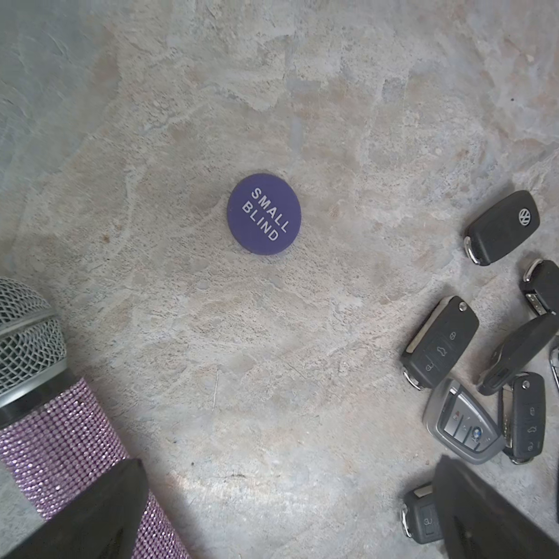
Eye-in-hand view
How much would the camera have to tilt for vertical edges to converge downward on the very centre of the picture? ~14°
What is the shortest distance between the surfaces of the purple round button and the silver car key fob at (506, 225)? ~0.127 metres
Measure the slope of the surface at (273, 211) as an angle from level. ~1°
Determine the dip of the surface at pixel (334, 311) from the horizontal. ~0°
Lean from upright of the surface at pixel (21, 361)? ~52°
